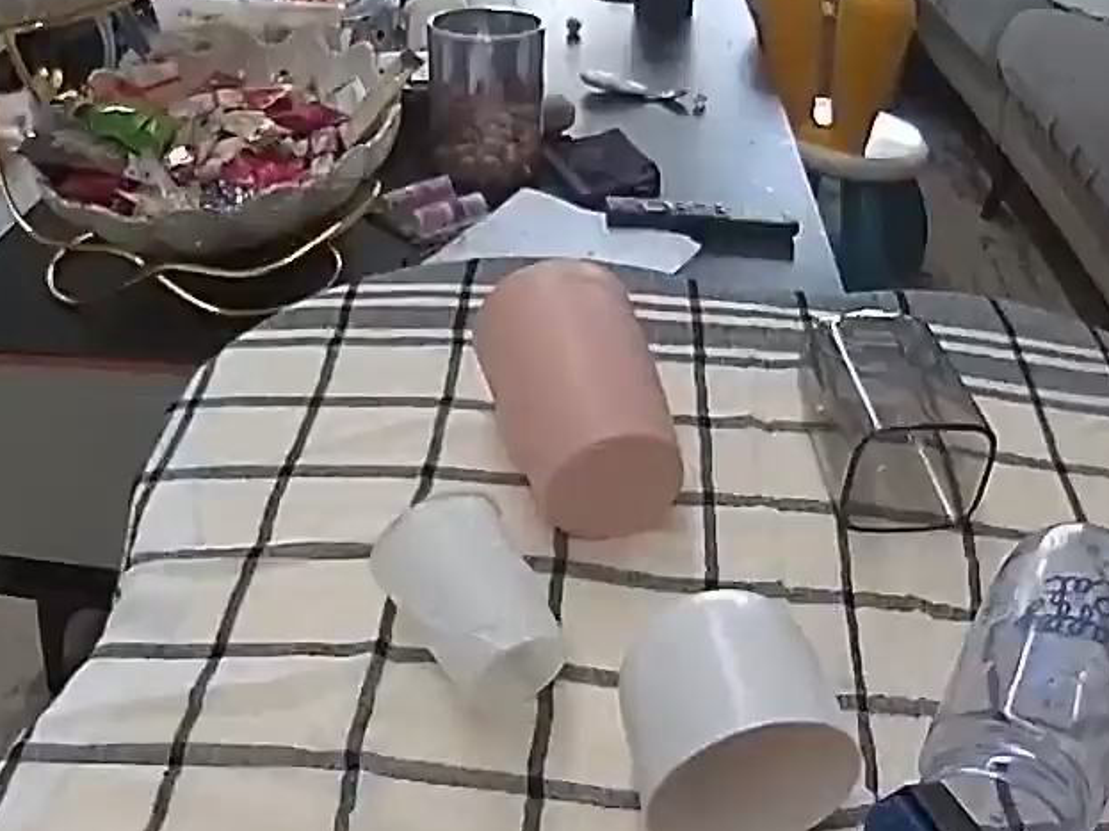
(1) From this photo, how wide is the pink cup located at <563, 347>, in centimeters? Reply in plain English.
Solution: The pink cup located at <563, 347> is approximately 6.7 centimeters in width.
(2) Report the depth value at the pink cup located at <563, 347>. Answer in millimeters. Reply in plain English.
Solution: Seen from the camera, the pink cup located at <563, 347> lies at a depth of 437 millimeters.
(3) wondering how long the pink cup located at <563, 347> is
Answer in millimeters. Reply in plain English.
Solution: End to end, the pink cup located at <563, 347> spans about 123 millimeters.
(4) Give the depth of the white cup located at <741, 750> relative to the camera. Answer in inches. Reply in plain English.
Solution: Measured from the camera, the white cup located at <741, 750> is 11.5 inches away.
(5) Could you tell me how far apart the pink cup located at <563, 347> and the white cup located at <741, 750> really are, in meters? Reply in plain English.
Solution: Straight-line distance, the pink cup located at <563, 347> to the white cup located at <741, 750>: 0.198 meters.
